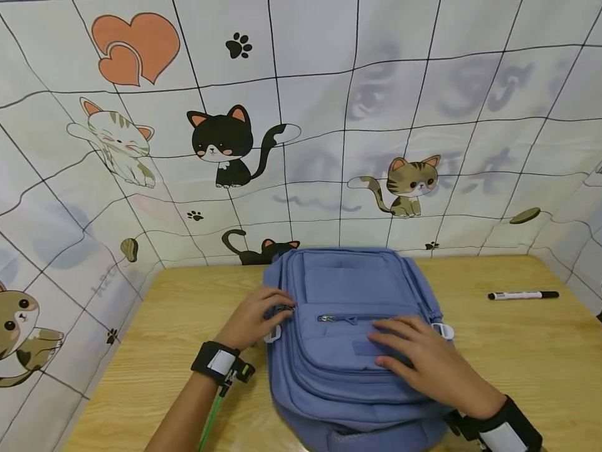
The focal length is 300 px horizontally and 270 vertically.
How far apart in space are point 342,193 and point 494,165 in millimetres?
306

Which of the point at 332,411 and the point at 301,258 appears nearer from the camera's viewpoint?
the point at 332,411

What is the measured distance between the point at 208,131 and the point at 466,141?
473 mm

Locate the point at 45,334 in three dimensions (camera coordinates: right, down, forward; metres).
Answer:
(-0.392, 0.184, 0.447)

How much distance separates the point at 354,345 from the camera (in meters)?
0.487

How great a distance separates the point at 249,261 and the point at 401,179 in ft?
1.455

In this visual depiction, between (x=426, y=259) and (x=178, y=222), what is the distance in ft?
2.041

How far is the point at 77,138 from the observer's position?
0.501 m

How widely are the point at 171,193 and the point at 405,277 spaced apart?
20.61 inches

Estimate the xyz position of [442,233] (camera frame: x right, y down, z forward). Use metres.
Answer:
(0.346, 0.022, 0.737)

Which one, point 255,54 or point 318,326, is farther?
point 318,326

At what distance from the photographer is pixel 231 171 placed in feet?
1.819

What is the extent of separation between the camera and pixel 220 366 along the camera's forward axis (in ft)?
1.462

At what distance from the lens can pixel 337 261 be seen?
2.080 ft

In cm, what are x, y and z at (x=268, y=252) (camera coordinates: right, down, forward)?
(-8.6, 7.6, 77.4)

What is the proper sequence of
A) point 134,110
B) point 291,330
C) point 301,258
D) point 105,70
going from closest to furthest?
point 105,70
point 134,110
point 291,330
point 301,258

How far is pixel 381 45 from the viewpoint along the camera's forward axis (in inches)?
17.27

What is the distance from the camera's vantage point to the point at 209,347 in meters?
0.483

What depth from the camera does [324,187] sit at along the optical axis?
0.639 m

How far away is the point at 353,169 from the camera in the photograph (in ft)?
1.978

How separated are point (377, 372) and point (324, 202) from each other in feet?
1.243

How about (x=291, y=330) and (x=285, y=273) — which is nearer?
(x=291, y=330)

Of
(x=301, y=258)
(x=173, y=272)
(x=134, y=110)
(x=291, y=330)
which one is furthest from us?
(x=173, y=272)
